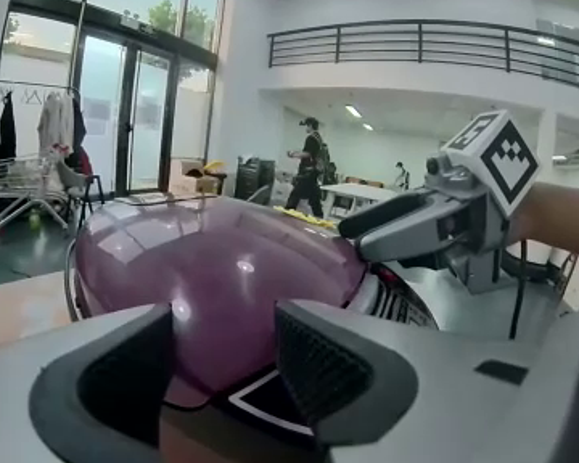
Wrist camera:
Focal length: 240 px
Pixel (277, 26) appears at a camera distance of 4.39 m.
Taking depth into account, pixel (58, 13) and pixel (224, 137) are 3.41 m apart.
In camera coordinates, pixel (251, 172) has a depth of 4.20 m.
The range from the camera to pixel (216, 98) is 4.00 m.
